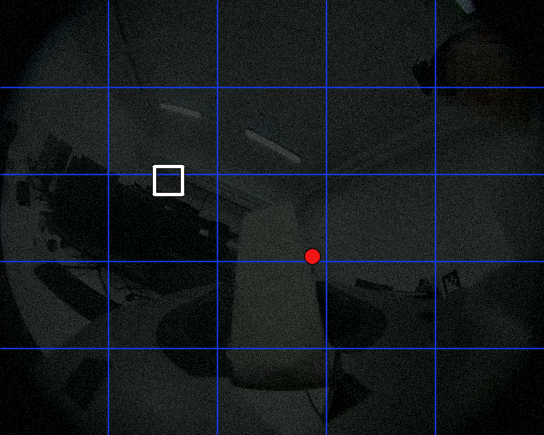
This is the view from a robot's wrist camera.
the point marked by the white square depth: 335 cm
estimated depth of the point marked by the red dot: 265 cm
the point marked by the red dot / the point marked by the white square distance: 478 cm
